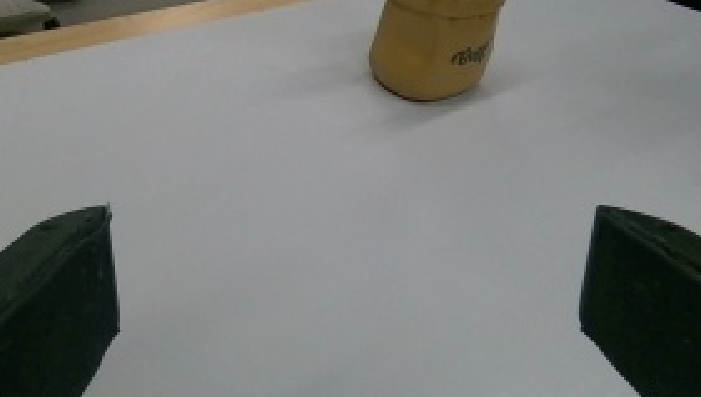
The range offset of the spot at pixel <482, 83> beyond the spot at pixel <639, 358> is 32.3cm.
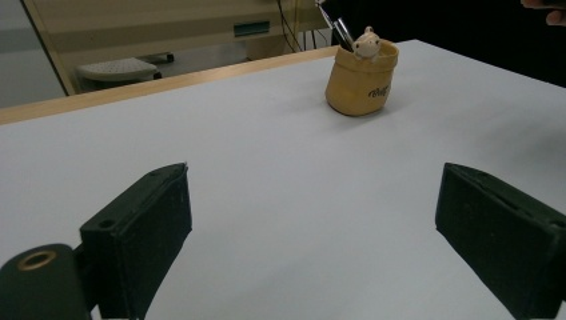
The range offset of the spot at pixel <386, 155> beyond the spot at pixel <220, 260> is 10.7cm.
